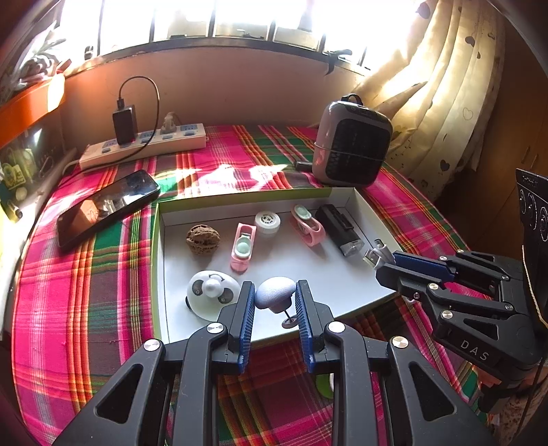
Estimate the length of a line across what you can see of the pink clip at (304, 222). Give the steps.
Actual span ≈ 4.7 cm
Opposite edges: (294, 207), (319, 242)
Span in the image = √((319 - 294)² + (242 - 207)²) = 43 px
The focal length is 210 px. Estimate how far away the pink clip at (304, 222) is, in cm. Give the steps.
Distance from the camera = focal length · actual span / span in the image = 210 · 4.7 / 43 = 23.0 cm
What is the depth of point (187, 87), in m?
0.369
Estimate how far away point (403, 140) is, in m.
0.506
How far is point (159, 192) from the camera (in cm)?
24.1
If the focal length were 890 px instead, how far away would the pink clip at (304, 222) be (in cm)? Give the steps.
Distance from the camera = focal length · actual span / span in the image = 890 · 4.7 / 43 = 97.3 cm
